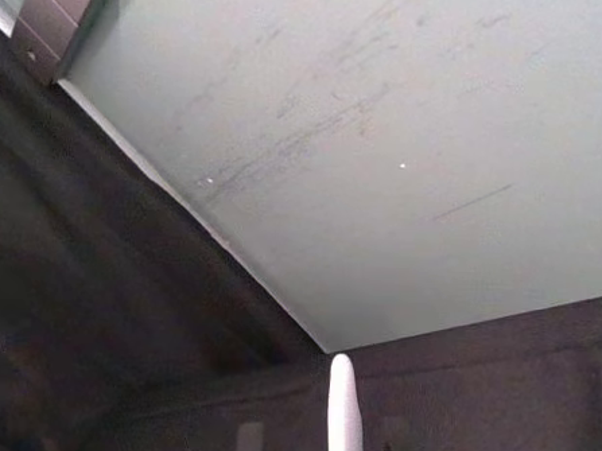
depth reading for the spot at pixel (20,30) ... 847 mm
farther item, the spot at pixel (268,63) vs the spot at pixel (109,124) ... The spot at pixel (109,124)
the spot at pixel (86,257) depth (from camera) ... 936 mm
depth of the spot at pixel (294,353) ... 1039 mm
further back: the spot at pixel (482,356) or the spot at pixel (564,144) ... The spot at pixel (564,144)
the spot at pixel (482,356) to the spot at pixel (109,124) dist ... 789 mm
